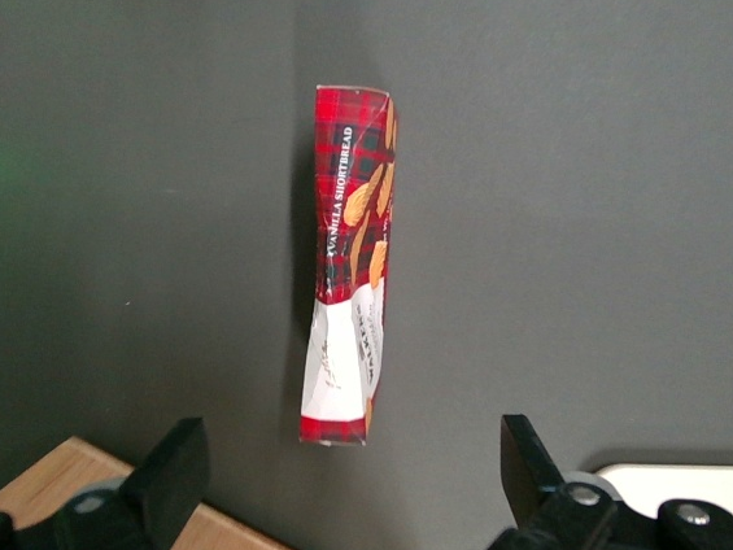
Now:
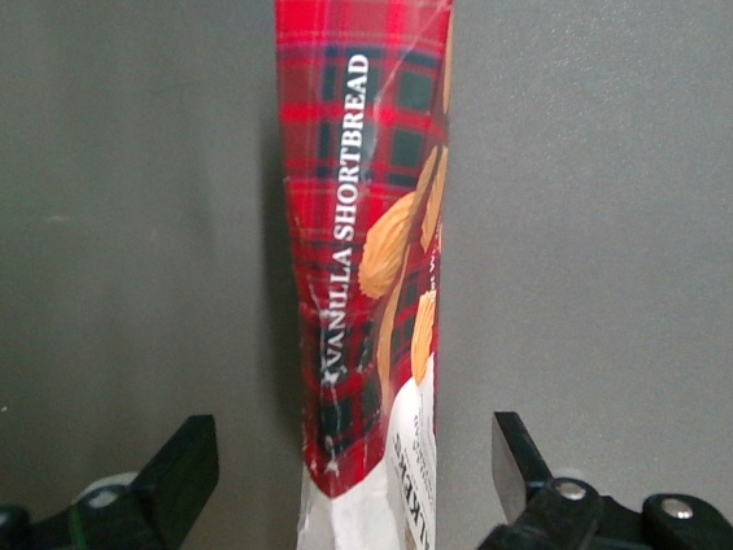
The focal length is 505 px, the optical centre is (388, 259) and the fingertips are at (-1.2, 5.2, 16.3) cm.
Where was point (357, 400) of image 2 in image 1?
[340, 267]
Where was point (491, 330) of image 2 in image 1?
[417, 267]
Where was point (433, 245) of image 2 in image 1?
[386, 216]
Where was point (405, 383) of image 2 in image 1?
[365, 284]
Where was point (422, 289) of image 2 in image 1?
[377, 238]
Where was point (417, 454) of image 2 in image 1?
[369, 324]
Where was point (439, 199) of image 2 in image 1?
[388, 189]
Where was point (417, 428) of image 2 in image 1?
[370, 311]
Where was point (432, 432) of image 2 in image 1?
[380, 321]
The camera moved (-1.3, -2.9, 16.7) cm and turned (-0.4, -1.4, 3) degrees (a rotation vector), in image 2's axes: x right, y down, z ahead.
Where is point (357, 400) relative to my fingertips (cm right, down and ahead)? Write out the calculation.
Match in image 1: (340, 267)
Lens distortion: small
With the camera's turn undone = (340, 267) rotated by (0.4, 1.4, -3) degrees = (353, 266)
Parallax in y = 266 − 400 = -134 px
Pixels from centre = 266 − 259 = 7 px
Depth = (focal length × move down − pixels from centre × move ahead) / parallax = (505 × (-2.9) − 7 × 16.7) / (-134) = (-1464.5 − 116.9) / (-134) = -1581.4 / (-134) = 11.8 cm
Right of the camera = (x − centre x) × depth / focal length = (357 − 388) × 11.8 / 505 = -0.7 cm
Down from the camera = (y − centre y) × depth / focal length = (400 − 259) × 11.8 / 505 = 3.3 cm
From the fingertips = (right, down, depth) − fingertips = (-0.7, 3.3, 11.8) − (-1.2, 5.2, 16.3) = (0.5, -1.9, -4.5) cm
Between the fingers? no
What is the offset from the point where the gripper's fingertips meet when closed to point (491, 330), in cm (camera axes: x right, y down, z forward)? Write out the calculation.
Match in image 1: (417, 267)
Lens distortion: small
With the camera's turn undone = (417, 267) rotated by (0.4, 1.4, -3) degrees = (430, 262)
Parallax in y = 262 − 330 = -68 px
Pixels from centre = 262 − 259 = 3 px
Depth = (focal length × move down − pixels from centre × move ahead) / parallax = (505 × (-2.9) − 3 × 16.7) / (-68) = (-1464.5 − 50.1) / (-68) = -1514.6 / (-68) = 22.3 cm
Right of the camera = (x − centre x) × depth / focal length = (491 − 388) × 22.3 / 505 = 4.5 cm
Down from the camera = (y − centre y) × depth / focal length = (330 − 259) × 22.3 / 505 = 3.1 cm
From the fingertips = (right, down, depth) − fingertips = (4.5, 3.1, 22.3) − (-1.2, 5.2, 16.3) = (5.7, -2.1, 6.0) cm
Between the fingers? no
